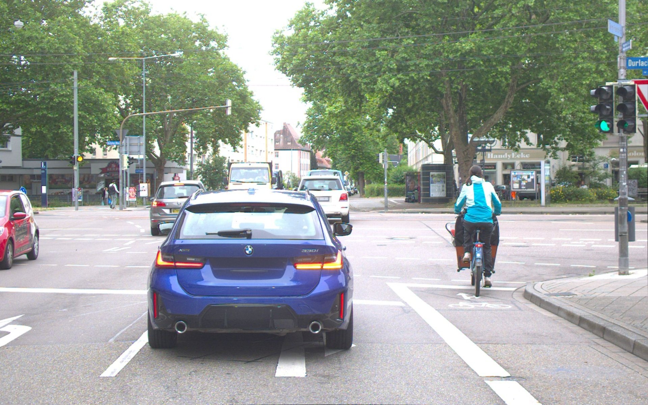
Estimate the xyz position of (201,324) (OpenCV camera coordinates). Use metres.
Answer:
(-0.96, 1.00, 9.23)

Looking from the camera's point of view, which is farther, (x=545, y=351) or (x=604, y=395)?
(x=545, y=351)

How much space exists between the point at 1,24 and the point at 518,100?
3631 centimetres

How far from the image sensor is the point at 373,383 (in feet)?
29.2

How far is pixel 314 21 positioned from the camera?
65490 millimetres

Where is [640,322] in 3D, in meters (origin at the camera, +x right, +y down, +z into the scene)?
(3.28, 1.27, 11.91)

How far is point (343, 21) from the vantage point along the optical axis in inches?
2541

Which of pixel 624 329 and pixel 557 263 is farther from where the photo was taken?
pixel 557 263

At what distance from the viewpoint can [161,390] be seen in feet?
27.7

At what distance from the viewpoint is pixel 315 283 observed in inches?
369

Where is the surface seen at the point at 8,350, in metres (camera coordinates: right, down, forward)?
(-2.92, 1.41, 10.75)

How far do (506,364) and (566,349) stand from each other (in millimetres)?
1205

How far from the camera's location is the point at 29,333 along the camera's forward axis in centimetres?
1194

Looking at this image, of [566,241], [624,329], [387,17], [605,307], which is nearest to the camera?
[624,329]

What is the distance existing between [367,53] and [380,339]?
50.4 m

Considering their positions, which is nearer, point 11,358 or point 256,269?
point 256,269

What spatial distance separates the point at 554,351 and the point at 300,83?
53203 mm

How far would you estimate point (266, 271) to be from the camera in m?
9.33

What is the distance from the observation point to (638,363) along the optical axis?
10.1 m

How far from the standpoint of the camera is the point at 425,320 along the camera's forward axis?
13.0m

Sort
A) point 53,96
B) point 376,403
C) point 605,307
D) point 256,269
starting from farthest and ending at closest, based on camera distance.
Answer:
point 53,96 → point 605,307 → point 256,269 → point 376,403

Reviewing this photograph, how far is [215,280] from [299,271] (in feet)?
2.22

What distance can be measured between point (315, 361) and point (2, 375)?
2563 mm
